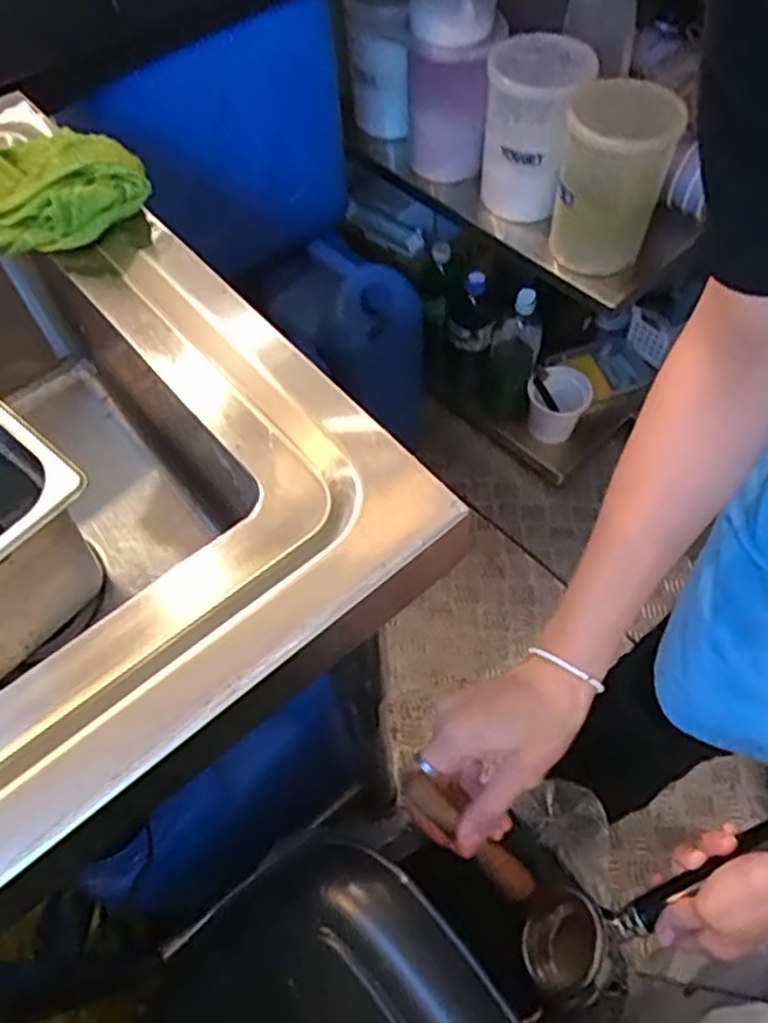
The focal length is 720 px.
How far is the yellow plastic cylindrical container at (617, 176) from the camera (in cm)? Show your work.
Edge pixels: (642, 79), (569, 271)
Actual size ≈ 25.3 cm
Size in the image = √((642 - 569)² + (271 - 79)²) = 205 px
Distance = focal length × actual size / size in the image = 720 × 25.3 / 205 = 88.9 cm
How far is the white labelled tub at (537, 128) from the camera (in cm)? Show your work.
Edge pixels: (561, 34), (498, 219)
Actual size ≈ 26.1 cm
Size in the image = √((561 - 498)² + (219 - 34)²) = 195 px
Distance = focal length × actual size / size in the image = 720 × 26.1 / 195 = 96.4 cm
